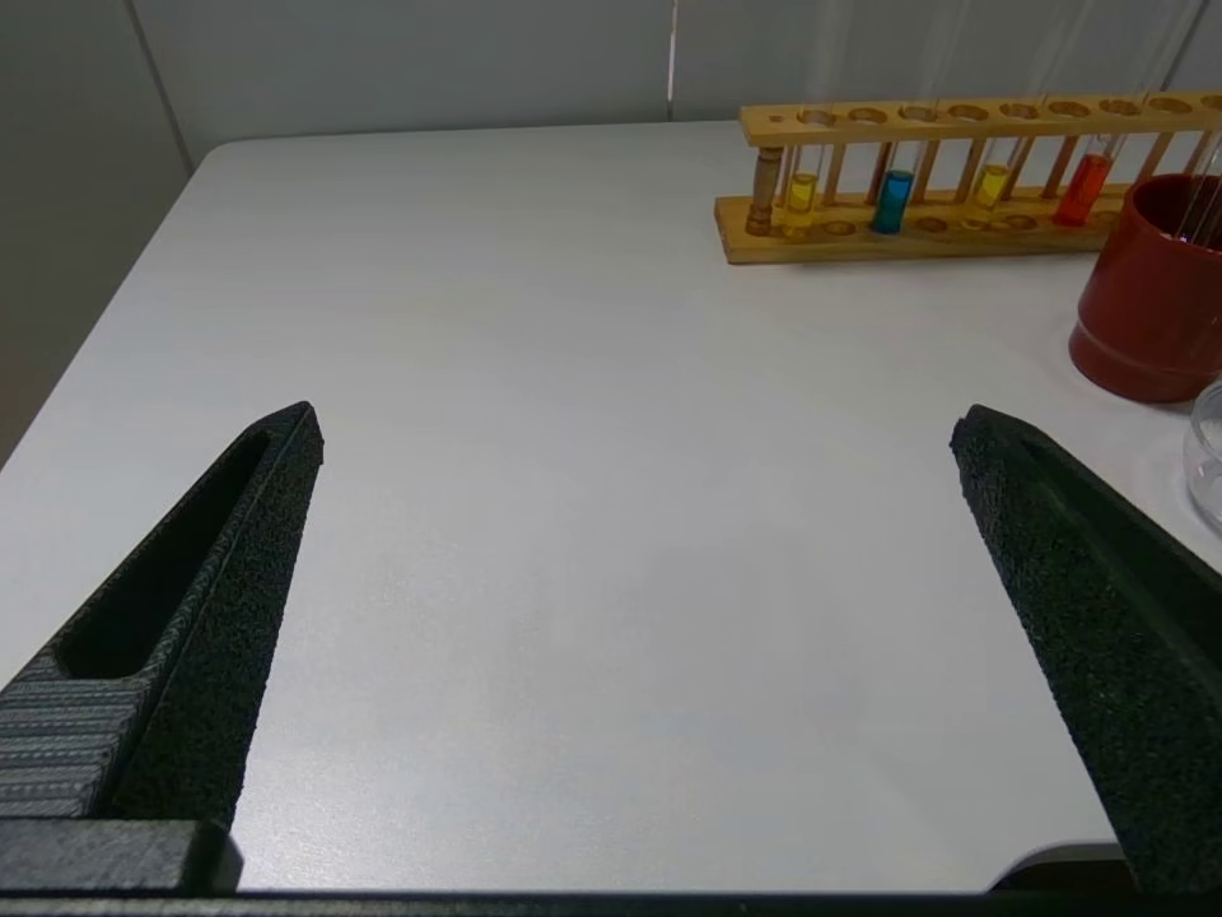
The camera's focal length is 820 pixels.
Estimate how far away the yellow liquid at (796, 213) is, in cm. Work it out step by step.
Real size: about 4.5 cm
Opposite edges: (793, 239), (801, 172)
Size in pixels = sqrt((801 - 793)^2 + (239 - 172)^2) = 67 px
Depth = focal length * real size / size in pixels = 820 * 4.5 / 67 = 55.1 cm
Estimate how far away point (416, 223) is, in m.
0.56
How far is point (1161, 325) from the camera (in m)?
0.39
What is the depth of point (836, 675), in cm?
31.3
